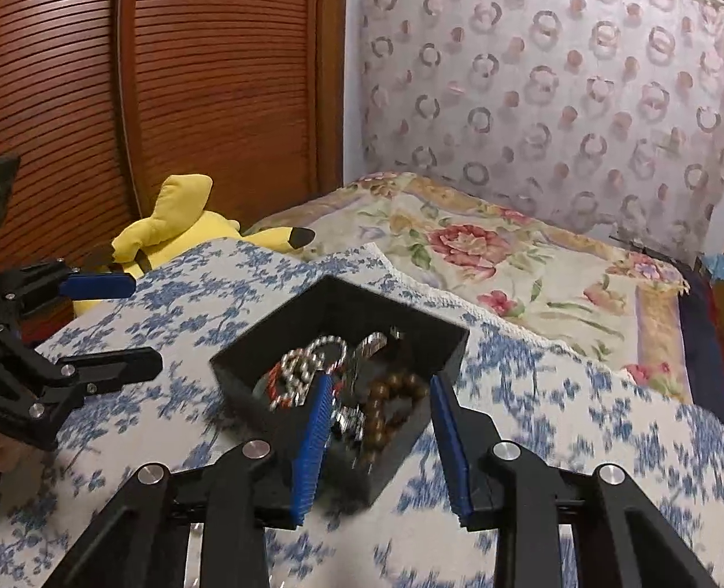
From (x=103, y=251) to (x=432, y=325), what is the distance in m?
0.600

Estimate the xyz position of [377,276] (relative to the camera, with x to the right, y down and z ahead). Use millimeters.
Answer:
(35, -38, 780)

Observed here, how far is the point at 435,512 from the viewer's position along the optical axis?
186mm

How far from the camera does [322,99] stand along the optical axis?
122.1 cm

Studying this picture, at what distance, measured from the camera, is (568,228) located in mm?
1770

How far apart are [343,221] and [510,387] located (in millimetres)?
898

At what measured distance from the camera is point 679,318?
0.734m

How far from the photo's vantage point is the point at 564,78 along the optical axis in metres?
1.370

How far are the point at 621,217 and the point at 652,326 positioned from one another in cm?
116.3

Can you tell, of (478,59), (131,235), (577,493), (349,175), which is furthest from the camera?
(349,175)

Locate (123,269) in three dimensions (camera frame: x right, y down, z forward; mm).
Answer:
(-455, -46, 567)

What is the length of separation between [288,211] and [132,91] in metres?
0.638

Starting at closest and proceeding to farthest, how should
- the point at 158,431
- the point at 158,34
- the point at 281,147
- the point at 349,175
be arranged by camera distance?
the point at 158,431 < the point at 158,34 < the point at 281,147 < the point at 349,175

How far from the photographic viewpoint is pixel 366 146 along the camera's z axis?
2.222 m

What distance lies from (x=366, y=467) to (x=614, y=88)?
6.595 ft

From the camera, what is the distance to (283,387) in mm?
263

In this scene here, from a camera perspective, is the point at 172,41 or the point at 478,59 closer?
the point at 172,41

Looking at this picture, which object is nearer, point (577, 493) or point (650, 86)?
point (577, 493)

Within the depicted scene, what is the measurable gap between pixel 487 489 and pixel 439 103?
213.5 centimetres

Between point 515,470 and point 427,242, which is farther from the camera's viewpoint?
point 427,242

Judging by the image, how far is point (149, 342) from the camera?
0.309 m

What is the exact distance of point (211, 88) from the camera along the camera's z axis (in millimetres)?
824

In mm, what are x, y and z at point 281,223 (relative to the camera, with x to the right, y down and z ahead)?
(-240, -210, 1033)
